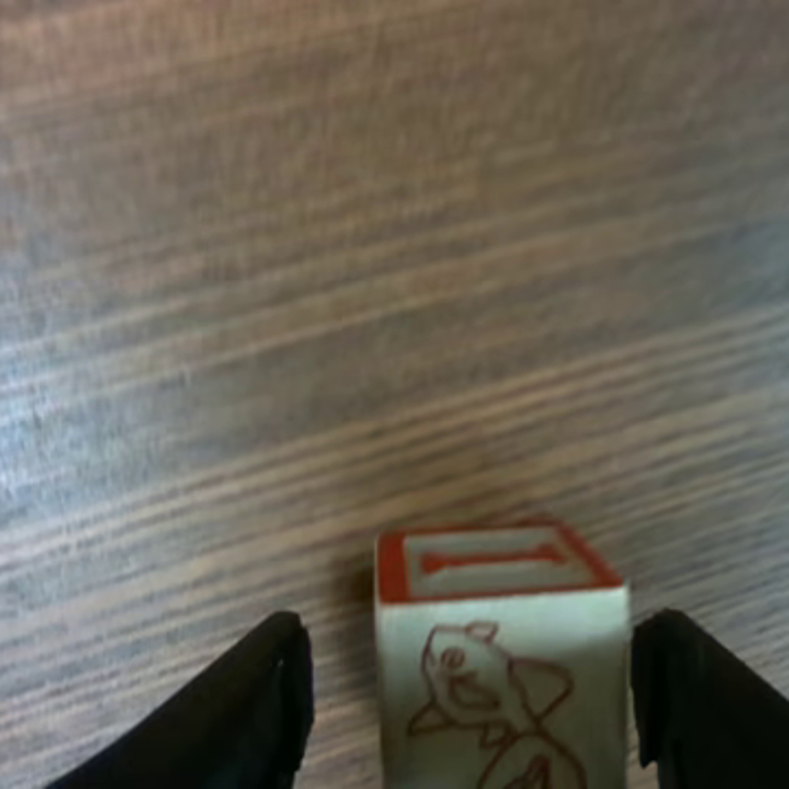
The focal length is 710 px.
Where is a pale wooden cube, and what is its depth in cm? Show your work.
Pixel: (498, 599)
Endpoints: (378, 654), (625, 654)
Span in the image = 625 - 378 = 247 px
Actual span: about 2.8 cm
Distance = focal length * actual span / span in the image = 710 * 2.8 / 247 = 8.0 cm
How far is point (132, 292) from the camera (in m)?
0.099
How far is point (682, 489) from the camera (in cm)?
11.4
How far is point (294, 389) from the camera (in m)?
0.104
